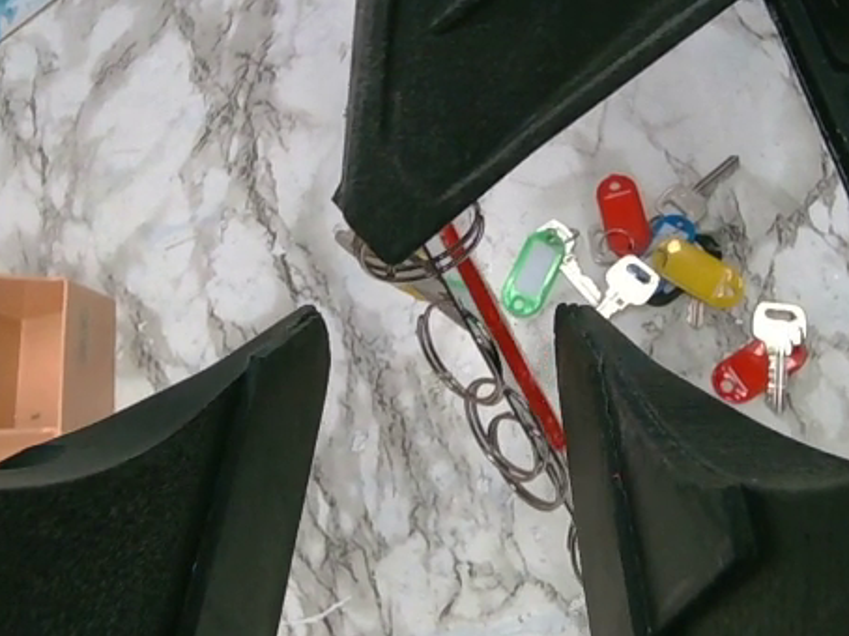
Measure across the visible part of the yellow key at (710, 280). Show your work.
Actual size ≈ 4.8 cm
Edges: (657, 248), (740, 298)
Apparent size = √((740 − 657)² + (298 − 248)²) = 97 px
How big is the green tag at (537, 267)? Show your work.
Actual size ≈ 4.8 cm
Edges: (514, 314), (554, 234)
Apparent size = √((554 − 514)² + (314 − 234)²) = 89 px
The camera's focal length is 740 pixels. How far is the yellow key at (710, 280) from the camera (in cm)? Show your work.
Distance from the camera = focal length × actual size ÷ apparent size = 740 × 4.8 ÷ 97 = 36.6 cm
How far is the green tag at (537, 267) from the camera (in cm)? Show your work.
Distance from the camera = focal length × actual size ÷ apparent size = 740 × 4.8 ÷ 89 = 39.9 cm
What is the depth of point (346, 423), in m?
0.382
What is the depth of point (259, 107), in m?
0.468
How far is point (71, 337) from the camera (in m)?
0.389
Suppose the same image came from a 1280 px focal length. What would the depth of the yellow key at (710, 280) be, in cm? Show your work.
Distance from the camera = focal length × actual size ÷ apparent size = 1280 × 4.8 ÷ 97 = 63.3 cm
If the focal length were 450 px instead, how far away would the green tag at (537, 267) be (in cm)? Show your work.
Distance from the camera = focal length × actual size ÷ apparent size = 450 × 4.8 ÷ 89 = 24.3 cm
